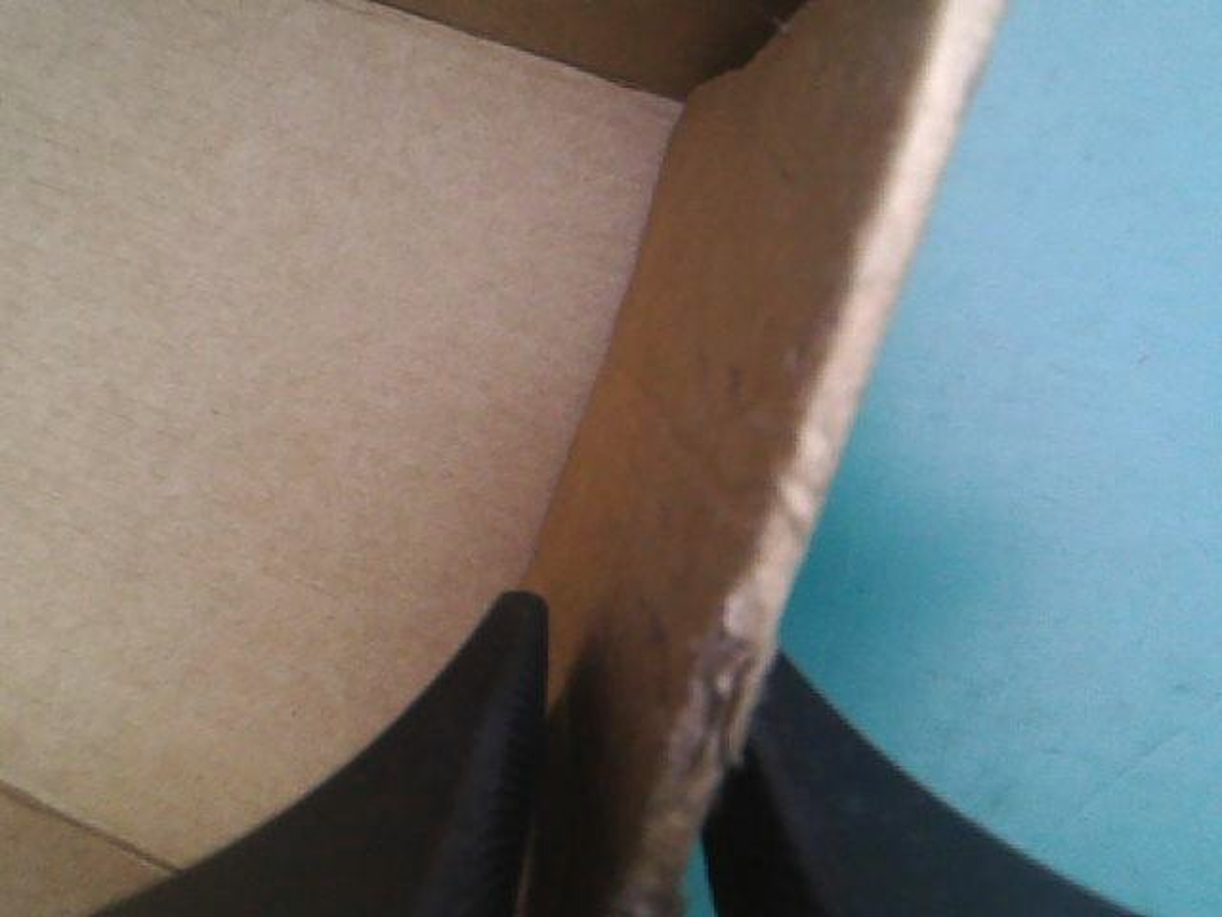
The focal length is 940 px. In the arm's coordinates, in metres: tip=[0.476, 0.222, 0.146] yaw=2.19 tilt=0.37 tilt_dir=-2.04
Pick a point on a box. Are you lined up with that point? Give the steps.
Box: at (426, 306)
Spot straight below the gripper: (619, 662)
Offset right in the image ≈ -0.048 m
Offset up in the image ≈ 0.050 m
Image right, in the arm's axes = (cos(yaw), sin(yaw)) = (cos(2.19), sin(2.19)) = (-0.580, 0.814)
Image up, in the arm's axes = (-sin(yaw), cos(yaw)) = (-0.814, -0.580)
Move = offset right × image right + offset up × image up = -0.048 × (-0.580, 0.814) + 0.050 × (-0.814, -0.580) = (-0.013, -0.068) m
Target = tip + move = (0.476, 0.222) + (-0.013, -0.068) = (0.463, 0.154) m
Distance to move = √((-0.013)² + (-0.068)²) = 0.069 m
Lined up (within 0.02 m)? 0.069 ≥ 0.02, so no
